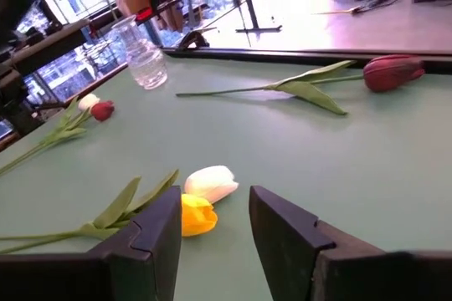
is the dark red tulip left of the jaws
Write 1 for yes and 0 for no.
0
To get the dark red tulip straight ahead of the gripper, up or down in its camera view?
up
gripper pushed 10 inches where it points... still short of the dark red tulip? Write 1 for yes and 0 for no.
0
